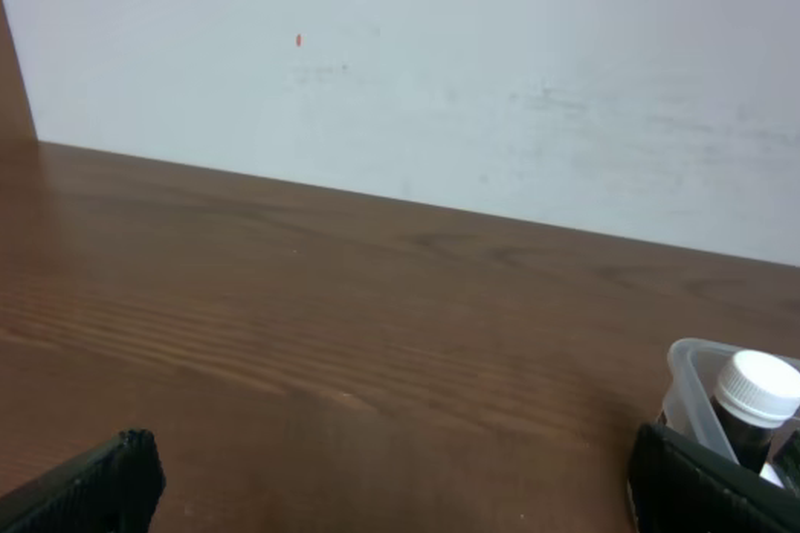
[request] Which side of the fingers is the container at [686, 381] on, and how far over?
[1] right: 142mm [2] left: 142mm
[reply] 1
[request] Relative to my gripper, is the bottle at [759, 400] on the left or the right?
[1] right [2] left
[reply] 1
[request] how far till the fingertips are even with the bottle at [759, 400]
[1] 92mm [2] 181mm
[reply] 1
[request] Estimate how much forward motion is left before the fingertips draw even with the container at [686, 381].
[1] 54mm [2] 114mm
[reply] 2
